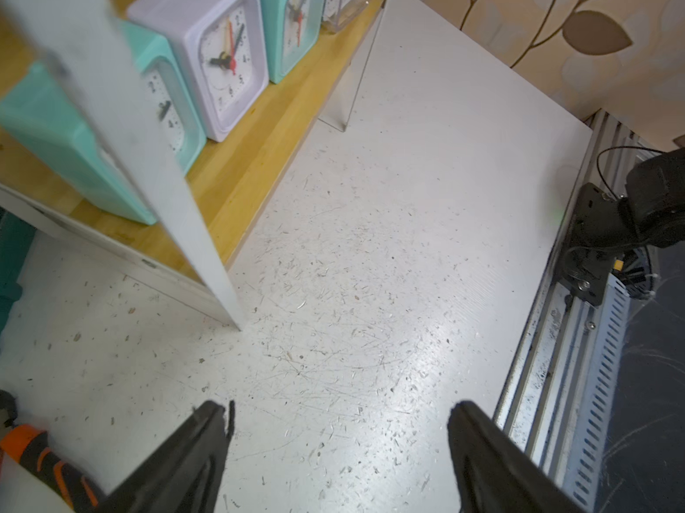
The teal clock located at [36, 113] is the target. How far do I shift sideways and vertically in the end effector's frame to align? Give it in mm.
left: 104mm, up: 82mm

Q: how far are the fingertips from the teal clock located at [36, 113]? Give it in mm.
around 140mm

